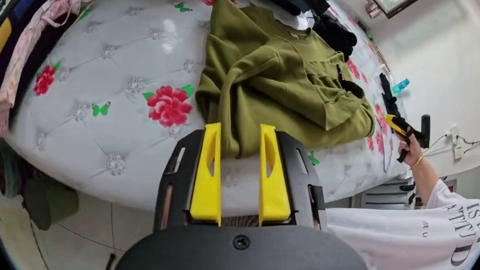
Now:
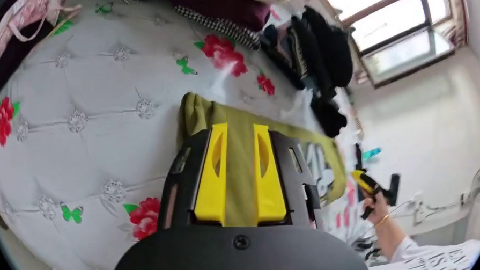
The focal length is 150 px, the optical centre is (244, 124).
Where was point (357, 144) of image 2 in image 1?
[382, 74]
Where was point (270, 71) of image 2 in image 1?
[260, 3]
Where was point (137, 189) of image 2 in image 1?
[154, 81]
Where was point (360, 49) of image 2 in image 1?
out of view
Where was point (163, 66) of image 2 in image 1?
[165, 11]
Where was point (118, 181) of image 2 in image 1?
[139, 78]
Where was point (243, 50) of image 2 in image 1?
out of view
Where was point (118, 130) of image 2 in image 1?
[139, 49]
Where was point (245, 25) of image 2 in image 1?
out of view
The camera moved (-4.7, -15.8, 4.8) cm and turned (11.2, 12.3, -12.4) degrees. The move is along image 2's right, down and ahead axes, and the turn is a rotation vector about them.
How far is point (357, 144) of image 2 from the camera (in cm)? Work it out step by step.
In image 1: (382, 74)
Lens distortion: too large to triangulate
Depth: about 112.1 cm
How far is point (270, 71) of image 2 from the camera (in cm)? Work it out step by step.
In image 1: (260, 3)
Lens distortion: too large to triangulate
Depth: about 48.3 cm
